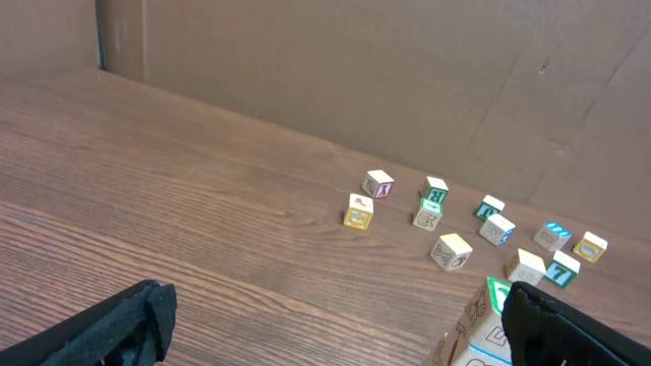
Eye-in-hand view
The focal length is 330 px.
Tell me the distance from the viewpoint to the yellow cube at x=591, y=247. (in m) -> The depth of the yellow cube at x=591, y=247 is 0.481 m.
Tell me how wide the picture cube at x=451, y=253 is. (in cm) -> A grasp on the picture cube at x=451, y=253 requires a jaw opening of about 4.1 cm.
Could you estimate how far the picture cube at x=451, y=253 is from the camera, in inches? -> The camera is separated from the picture cube at x=451, y=253 by 15.0 in.
